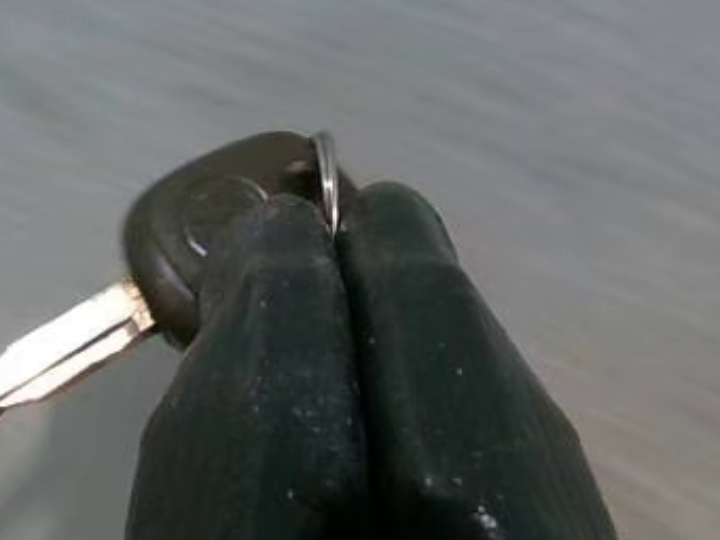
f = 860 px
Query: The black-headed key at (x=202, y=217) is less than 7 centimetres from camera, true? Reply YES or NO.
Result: NO
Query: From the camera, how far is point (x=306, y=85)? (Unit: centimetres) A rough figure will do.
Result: Roughly 12 centimetres
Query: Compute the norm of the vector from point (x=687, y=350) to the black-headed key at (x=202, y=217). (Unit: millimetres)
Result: Roughly 61 millimetres
